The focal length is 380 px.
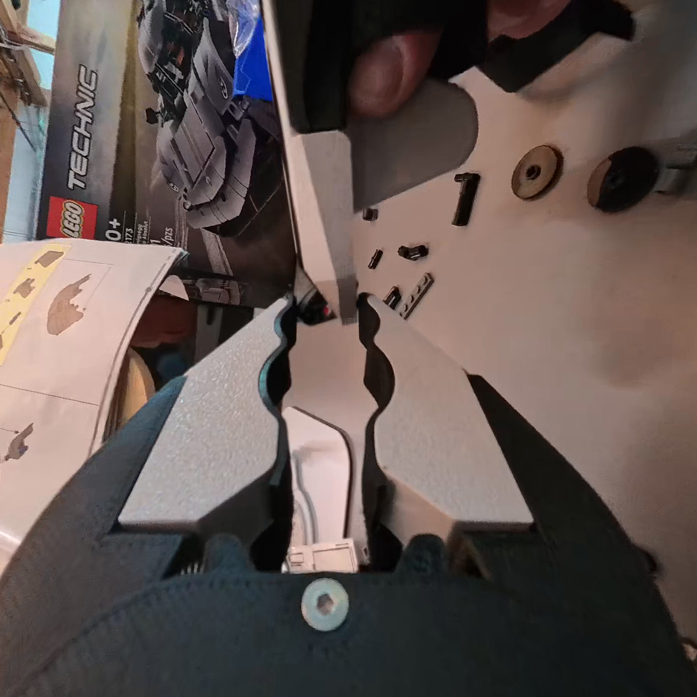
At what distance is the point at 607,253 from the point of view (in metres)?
0.157

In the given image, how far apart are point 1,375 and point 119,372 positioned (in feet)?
0.336

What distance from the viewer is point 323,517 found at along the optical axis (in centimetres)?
33.9

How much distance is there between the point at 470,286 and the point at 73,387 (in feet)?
0.907

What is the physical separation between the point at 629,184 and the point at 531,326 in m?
0.065

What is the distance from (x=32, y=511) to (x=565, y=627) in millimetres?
319

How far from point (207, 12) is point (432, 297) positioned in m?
0.424

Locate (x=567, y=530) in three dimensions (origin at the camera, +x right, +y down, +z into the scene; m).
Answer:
(0.035, 0.029, 0.064)

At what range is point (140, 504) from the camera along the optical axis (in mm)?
64

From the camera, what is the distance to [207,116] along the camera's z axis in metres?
0.409

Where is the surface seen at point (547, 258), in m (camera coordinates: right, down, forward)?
(0.090, -0.042, 0.180)

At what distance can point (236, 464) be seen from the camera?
0.071 metres

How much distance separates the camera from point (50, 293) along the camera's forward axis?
0.969ft

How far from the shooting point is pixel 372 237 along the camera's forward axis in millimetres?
315

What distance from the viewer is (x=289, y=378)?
10.9 cm

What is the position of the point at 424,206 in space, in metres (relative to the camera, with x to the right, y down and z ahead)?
(0.051, -0.096, 0.259)

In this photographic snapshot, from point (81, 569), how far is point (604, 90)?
229 millimetres

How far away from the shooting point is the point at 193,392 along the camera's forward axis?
87mm
